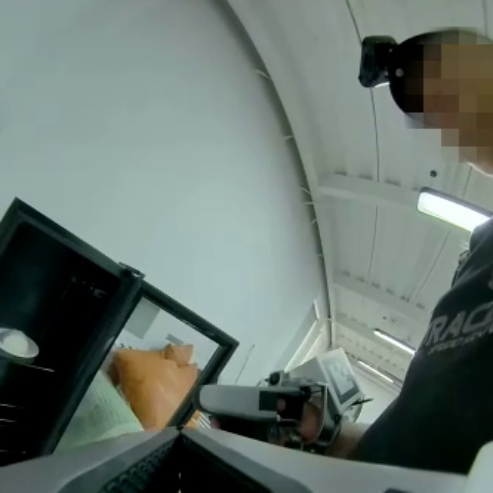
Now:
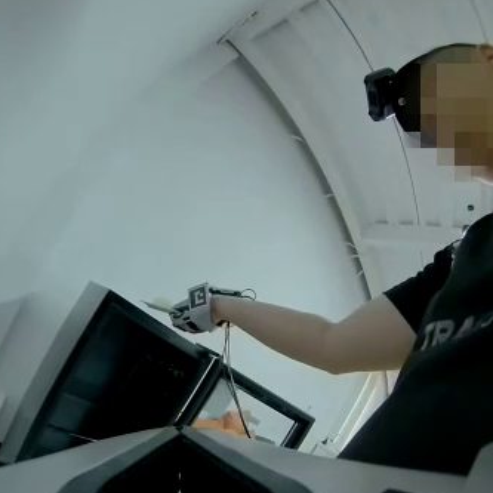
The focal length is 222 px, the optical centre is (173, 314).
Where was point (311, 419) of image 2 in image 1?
[235, 343]
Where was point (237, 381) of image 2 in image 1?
[160, 301]
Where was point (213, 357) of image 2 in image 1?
[135, 275]
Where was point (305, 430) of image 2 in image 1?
[229, 352]
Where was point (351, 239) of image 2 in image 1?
[307, 185]
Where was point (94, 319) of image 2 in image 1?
[2, 230]
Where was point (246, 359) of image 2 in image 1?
[188, 292]
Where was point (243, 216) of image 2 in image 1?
[191, 146]
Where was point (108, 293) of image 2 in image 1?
[16, 203]
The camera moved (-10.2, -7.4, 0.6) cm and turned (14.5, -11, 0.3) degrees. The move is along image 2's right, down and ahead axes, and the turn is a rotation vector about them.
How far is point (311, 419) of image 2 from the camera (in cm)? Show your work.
In image 1: (235, 343)
Lens distortion: too large to triangulate
Depth ≈ 57.5 cm
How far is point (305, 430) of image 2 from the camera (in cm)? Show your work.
In image 1: (229, 352)
Lens distortion: too large to triangulate
Depth ≈ 56.9 cm
